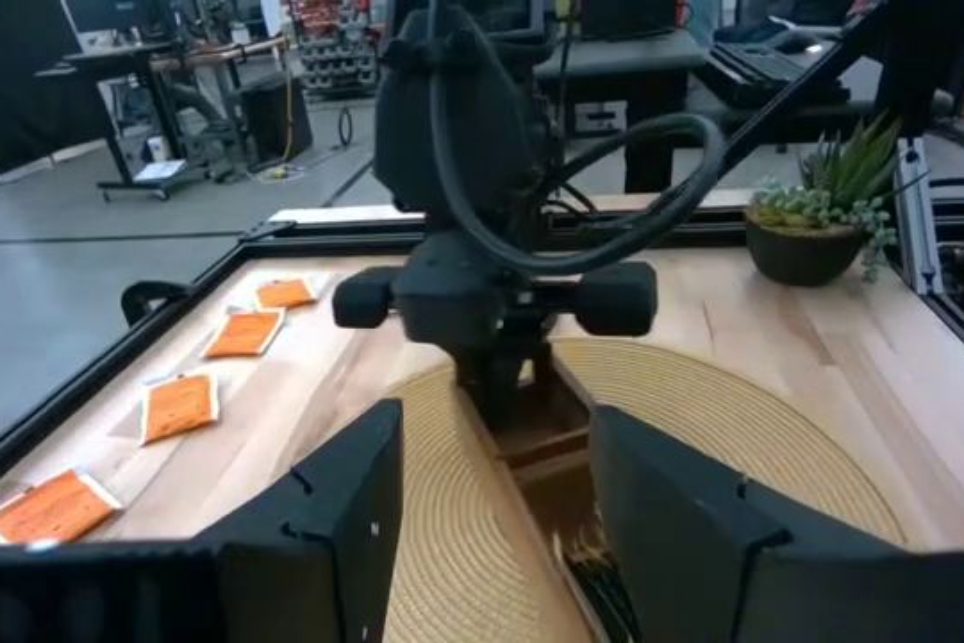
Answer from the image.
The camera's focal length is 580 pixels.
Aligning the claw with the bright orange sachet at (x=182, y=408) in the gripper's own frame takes 24 centimeters to the left and 17 centimeters down.
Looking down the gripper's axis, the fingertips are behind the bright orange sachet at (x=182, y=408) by 33 centimeters.
